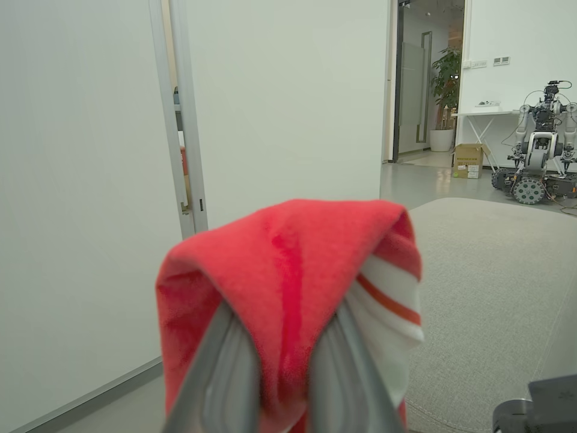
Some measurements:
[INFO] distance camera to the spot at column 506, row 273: 0.64 m.
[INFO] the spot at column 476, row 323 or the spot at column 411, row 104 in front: The spot at column 476, row 323.
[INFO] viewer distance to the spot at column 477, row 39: 3.14 m.
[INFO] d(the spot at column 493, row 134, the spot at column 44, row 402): 4.02 m.
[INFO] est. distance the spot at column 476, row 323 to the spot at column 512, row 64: 3.62 m.
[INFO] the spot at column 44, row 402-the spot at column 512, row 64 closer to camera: The spot at column 44, row 402.
